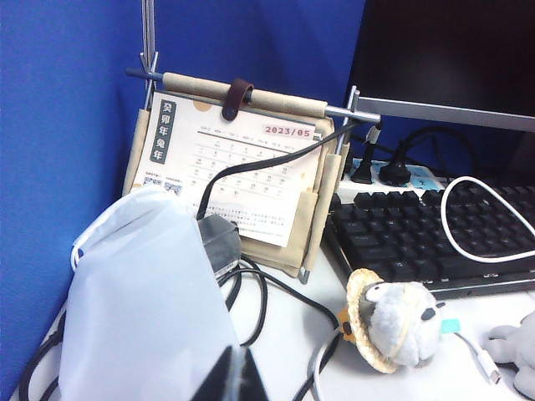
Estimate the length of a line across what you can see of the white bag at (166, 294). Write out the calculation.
True size ≈ 10.4 cm
Edge pixels: (68, 294), (221, 294)
Size in the image = 221 - 68 = 153 px
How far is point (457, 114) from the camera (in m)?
0.398
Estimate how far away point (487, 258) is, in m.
0.351
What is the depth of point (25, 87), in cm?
22.3
